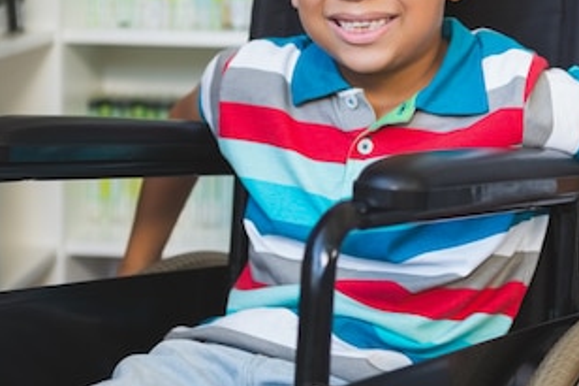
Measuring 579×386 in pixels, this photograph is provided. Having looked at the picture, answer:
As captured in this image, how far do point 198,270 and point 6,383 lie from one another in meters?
0.27

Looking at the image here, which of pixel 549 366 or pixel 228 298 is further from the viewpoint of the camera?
pixel 228 298

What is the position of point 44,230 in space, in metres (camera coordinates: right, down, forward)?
(-0.47, 0.07, 2.69)

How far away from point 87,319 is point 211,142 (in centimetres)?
23

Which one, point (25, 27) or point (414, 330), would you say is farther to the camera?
point (25, 27)

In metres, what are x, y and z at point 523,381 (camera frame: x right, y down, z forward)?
(0.21, 0.17, 1.27)

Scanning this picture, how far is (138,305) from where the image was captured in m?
1.46

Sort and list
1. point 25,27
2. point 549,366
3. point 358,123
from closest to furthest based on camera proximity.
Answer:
point 549,366, point 358,123, point 25,27

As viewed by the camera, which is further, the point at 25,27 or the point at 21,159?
the point at 25,27

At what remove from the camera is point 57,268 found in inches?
106

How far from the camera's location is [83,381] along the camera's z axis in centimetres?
140

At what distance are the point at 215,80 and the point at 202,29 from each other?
3.87ft

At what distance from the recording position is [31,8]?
2606 mm

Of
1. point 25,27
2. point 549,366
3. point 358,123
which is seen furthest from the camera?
point 25,27

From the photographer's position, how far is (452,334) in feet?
4.58

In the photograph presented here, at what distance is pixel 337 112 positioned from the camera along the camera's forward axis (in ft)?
4.75

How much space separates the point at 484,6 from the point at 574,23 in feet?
0.42

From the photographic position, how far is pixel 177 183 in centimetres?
163

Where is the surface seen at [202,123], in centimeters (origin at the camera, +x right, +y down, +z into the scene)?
(-9, -7, 150)

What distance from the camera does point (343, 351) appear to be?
134cm

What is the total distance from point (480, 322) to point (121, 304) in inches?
14.4

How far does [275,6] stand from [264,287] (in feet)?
1.23

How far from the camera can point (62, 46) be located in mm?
2629
